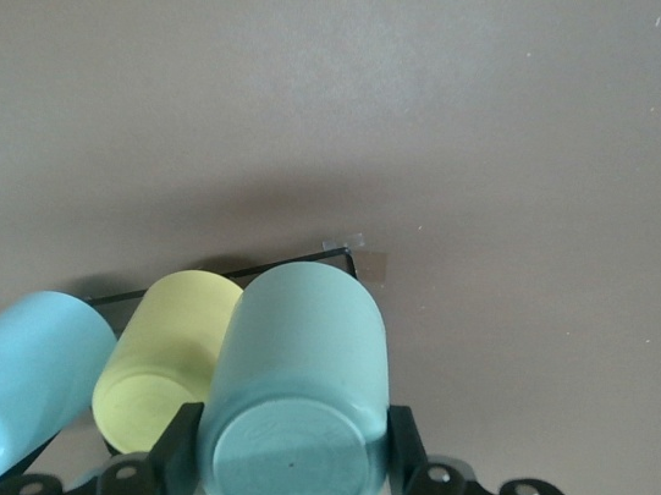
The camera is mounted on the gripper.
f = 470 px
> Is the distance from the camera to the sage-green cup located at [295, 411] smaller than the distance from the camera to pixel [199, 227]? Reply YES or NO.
YES
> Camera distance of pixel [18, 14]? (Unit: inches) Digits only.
12.1
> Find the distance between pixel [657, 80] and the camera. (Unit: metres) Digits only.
0.327
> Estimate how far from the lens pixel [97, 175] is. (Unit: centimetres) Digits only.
33.3
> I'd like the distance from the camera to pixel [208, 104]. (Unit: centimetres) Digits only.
32.3
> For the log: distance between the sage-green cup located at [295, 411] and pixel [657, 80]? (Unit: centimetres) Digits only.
34.8
